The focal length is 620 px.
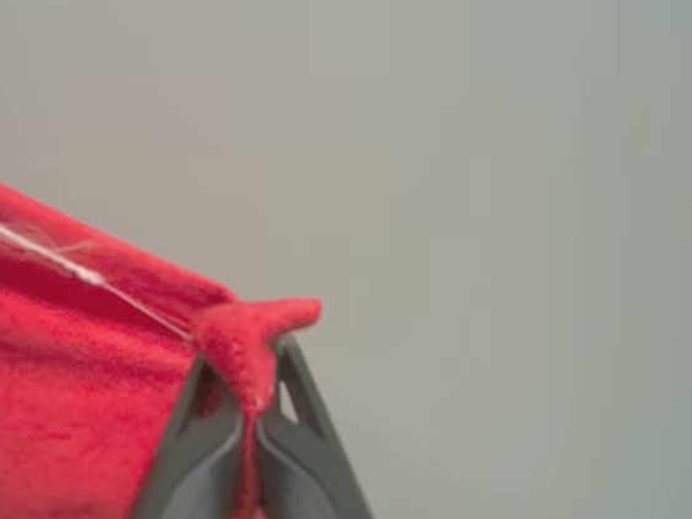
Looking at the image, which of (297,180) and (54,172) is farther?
(54,172)

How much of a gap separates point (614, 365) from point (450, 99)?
16.1cm

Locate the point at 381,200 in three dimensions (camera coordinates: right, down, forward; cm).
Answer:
(1.6, -2.9, 31.4)

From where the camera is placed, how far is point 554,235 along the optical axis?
12.40 inches

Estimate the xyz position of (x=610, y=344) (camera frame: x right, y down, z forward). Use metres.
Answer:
(0.130, 0.043, 0.336)

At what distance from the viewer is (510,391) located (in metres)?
0.351

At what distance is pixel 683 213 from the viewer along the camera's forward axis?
1.007 ft

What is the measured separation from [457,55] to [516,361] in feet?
0.521

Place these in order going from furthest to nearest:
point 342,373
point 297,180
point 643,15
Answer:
point 342,373 → point 297,180 → point 643,15

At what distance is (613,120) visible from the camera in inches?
11.50

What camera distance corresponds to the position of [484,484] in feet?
1.237

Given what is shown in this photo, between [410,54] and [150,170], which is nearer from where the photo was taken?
[410,54]

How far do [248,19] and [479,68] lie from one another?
0.379ft

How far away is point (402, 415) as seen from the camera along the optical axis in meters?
0.362

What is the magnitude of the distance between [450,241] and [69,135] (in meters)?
0.227

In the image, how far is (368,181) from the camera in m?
0.311

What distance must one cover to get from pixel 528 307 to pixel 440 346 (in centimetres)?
4.8

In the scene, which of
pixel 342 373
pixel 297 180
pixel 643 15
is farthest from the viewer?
pixel 342 373

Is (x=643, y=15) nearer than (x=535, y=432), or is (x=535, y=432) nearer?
(x=643, y=15)

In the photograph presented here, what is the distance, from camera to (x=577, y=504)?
0.377 metres

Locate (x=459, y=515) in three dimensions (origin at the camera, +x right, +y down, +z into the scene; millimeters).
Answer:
(68, 157, 388)

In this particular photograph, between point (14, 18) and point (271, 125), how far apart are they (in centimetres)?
16.7

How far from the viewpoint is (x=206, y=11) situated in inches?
12.51
